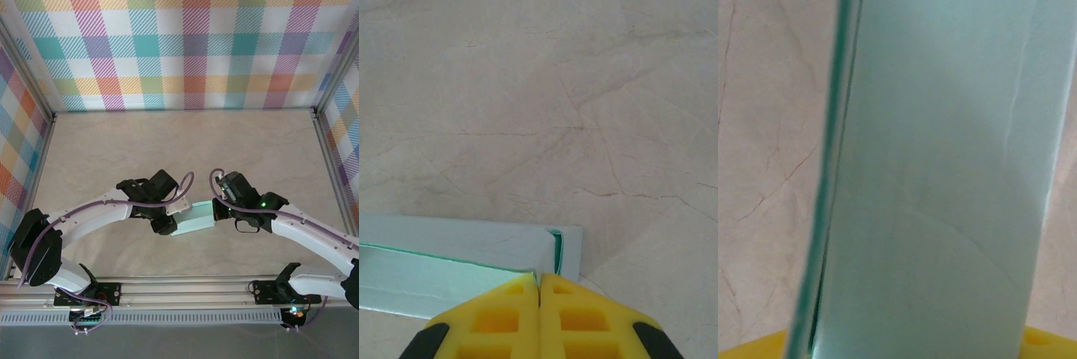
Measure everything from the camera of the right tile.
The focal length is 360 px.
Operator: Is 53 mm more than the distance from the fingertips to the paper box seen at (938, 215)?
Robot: Yes
